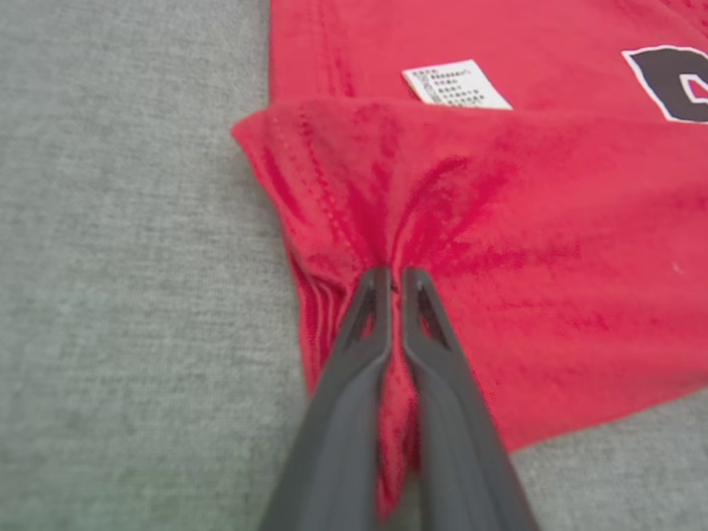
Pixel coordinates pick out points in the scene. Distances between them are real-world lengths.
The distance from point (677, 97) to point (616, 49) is 0.03 m.
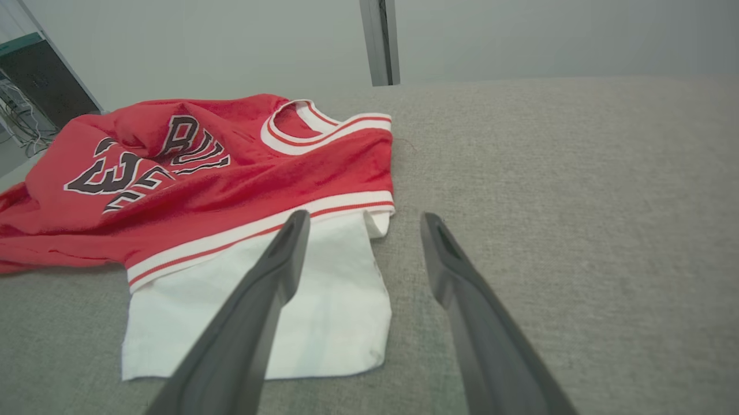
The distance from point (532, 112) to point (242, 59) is 0.69 m.
